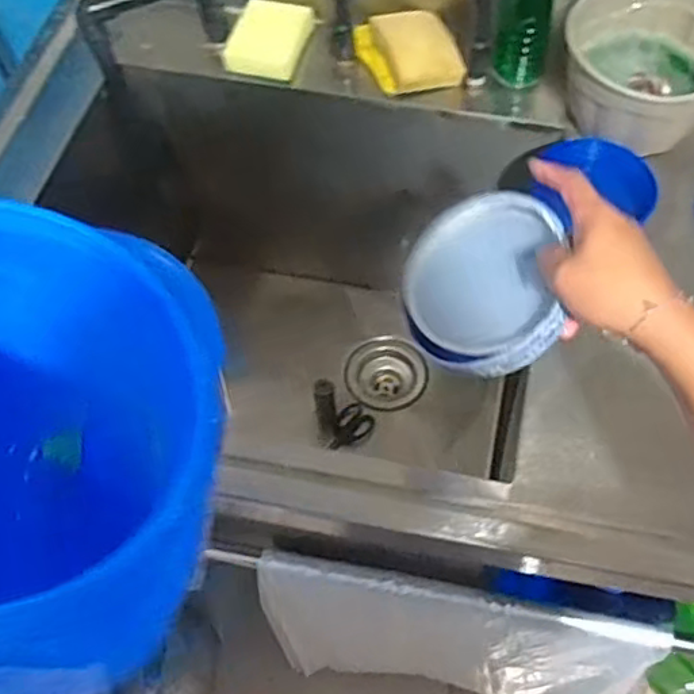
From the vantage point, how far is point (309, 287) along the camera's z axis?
116.8 centimetres

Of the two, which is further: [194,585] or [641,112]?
[641,112]

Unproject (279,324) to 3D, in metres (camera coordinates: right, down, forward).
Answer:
(-0.099, -0.032, 1.184)

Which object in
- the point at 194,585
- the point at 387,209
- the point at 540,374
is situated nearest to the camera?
the point at 194,585

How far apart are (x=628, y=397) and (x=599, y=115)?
300 mm

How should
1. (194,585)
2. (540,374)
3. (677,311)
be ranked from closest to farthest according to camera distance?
(194,585) < (677,311) < (540,374)

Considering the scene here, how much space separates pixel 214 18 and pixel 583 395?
0.601 meters

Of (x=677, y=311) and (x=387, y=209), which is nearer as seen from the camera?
(x=677, y=311)

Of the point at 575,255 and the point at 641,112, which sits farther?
the point at 641,112

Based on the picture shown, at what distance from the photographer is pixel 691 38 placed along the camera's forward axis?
0.794m

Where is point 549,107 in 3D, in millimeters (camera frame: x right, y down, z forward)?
(235, -270, 866)

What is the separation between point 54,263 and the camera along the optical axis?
0.261 metres

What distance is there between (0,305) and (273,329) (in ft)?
3.077

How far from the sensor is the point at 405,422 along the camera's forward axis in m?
1.092

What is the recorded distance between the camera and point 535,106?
87.9cm

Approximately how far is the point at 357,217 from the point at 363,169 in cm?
8.2

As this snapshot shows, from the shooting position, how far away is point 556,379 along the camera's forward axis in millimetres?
664

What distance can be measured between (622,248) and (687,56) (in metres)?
0.489

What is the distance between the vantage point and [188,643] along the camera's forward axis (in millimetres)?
1241

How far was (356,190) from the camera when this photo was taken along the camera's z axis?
1.014m

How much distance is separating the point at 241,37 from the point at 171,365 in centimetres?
70.7

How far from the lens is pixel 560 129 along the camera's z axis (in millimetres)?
828

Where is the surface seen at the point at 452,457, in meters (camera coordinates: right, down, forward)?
(0.153, 0.159, 1.046)
